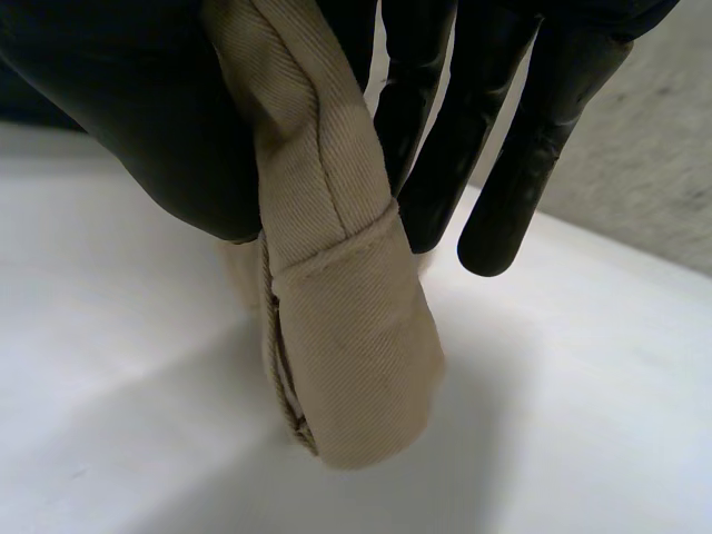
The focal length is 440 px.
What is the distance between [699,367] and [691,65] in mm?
388

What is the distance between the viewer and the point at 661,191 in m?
0.487

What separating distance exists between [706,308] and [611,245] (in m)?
0.157

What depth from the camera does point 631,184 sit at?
501 mm

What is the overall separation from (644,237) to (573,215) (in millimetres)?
80

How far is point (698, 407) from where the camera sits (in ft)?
0.636

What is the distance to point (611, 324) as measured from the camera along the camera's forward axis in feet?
0.797

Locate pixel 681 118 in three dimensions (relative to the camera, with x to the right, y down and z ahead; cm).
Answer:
(35.3, -15.6, 46.5)

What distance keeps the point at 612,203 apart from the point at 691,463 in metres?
0.420

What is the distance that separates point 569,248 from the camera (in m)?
0.393

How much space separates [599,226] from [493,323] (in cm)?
39.5

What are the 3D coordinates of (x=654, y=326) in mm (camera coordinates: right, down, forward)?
(178, 37, 255)

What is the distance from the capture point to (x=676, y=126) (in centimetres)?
46.8

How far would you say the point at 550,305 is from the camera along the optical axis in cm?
24.2

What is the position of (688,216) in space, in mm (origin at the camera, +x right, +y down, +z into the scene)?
(370, -52, 478)

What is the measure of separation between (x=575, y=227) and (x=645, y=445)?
40.7 cm

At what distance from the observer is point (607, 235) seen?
52.1 cm

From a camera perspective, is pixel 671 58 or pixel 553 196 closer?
pixel 671 58

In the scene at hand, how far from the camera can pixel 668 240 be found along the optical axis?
0.491m
